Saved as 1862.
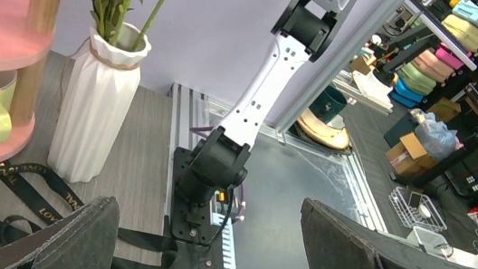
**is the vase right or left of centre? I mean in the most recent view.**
Left.

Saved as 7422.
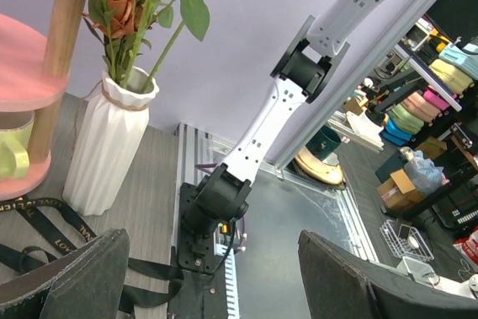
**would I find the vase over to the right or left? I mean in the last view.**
Left.

